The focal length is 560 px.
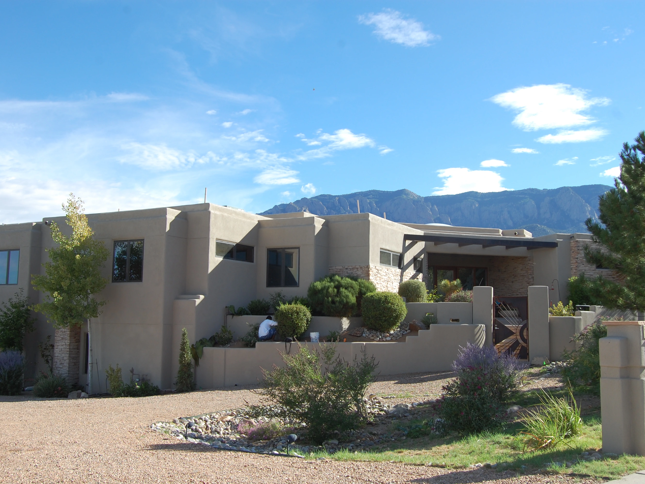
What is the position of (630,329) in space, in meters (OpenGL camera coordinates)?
(4.24, -1.20, -7.60)

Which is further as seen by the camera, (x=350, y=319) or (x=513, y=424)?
(x=350, y=319)

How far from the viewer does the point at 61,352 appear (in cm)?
2096

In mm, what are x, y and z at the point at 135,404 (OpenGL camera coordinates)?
(-4919, -4270, -14597)

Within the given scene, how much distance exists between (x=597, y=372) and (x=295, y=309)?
961 cm

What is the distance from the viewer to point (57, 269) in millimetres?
18439

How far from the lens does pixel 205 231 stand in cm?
1944

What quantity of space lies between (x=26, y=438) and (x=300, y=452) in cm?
490

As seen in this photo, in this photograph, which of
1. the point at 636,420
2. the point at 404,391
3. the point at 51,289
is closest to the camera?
the point at 636,420

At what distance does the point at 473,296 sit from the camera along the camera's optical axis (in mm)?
18161

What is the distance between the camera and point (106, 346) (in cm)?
1962

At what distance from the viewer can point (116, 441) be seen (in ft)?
31.0

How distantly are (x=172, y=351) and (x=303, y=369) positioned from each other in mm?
9820

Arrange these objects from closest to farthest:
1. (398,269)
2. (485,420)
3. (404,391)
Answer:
(485,420), (404,391), (398,269)

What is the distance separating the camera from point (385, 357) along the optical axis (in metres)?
17.1

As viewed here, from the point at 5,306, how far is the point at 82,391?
18.4 ft

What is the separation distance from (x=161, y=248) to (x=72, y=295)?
3254 mm

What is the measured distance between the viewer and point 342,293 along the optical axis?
63.0ft

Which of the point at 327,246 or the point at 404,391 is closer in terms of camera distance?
the point at 404,391

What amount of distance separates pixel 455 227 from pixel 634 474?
2291cm

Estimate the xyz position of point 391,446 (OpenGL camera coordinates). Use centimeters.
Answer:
(119, -354, -963)

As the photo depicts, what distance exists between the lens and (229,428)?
1171 cm

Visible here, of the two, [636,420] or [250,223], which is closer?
[636,420]
